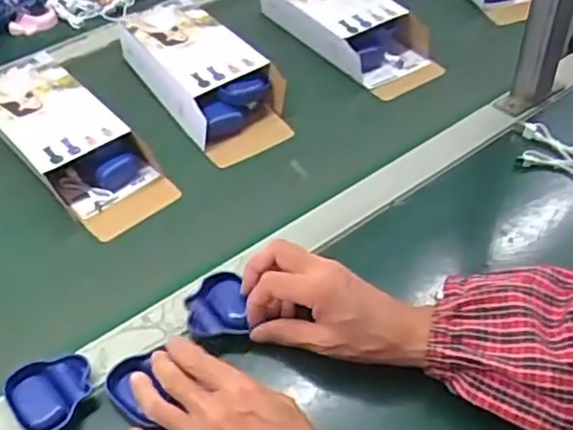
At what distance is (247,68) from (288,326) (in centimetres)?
31.3

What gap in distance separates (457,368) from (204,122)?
1.146 feet

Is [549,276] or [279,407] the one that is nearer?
[279,407]

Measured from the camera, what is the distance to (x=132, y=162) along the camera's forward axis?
24.87 inches

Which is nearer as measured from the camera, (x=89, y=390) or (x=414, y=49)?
(x=89, y=390)

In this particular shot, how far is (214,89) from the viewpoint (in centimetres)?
66.4

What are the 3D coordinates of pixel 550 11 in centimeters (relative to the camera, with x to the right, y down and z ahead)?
(23.6, -18.2, 58.6)

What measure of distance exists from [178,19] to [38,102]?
0.639ft

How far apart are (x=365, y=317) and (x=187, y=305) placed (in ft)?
0.485

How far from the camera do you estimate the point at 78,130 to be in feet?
2.038

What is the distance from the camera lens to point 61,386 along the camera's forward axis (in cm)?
48.0

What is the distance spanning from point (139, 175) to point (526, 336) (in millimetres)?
395

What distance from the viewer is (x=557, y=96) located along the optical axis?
667 mm

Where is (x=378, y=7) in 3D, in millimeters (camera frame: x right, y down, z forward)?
(103, -232, 723)

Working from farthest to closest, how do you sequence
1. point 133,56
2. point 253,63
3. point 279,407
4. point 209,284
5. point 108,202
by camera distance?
point 133,56
point 253,63
point 108,202
point 209,284
point 279,407

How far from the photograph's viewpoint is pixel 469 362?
44.2 centimetres

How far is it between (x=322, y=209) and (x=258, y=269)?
11.4 centimetres

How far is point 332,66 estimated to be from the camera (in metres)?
0.761

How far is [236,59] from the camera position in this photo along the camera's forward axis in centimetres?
69.2

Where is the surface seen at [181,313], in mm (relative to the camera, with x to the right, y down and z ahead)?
(-85, 80, 522)

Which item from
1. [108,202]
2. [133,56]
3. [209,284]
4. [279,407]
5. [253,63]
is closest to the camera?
[279,407]

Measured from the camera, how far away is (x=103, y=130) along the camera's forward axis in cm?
62.4

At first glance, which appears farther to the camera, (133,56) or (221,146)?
(133,56)
